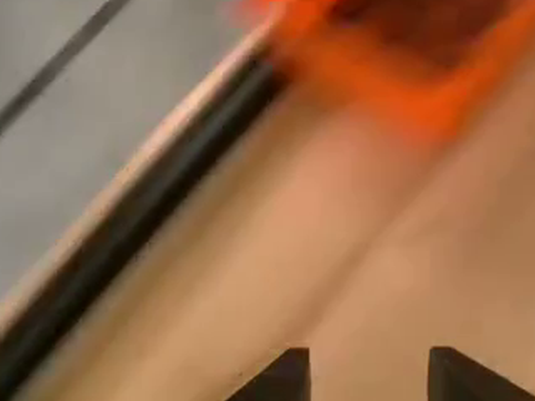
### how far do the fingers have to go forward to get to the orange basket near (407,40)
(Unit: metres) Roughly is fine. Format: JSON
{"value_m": 0.20}

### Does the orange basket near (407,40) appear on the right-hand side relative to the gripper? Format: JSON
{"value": true}

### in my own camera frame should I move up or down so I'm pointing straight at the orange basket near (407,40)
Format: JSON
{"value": "up"}

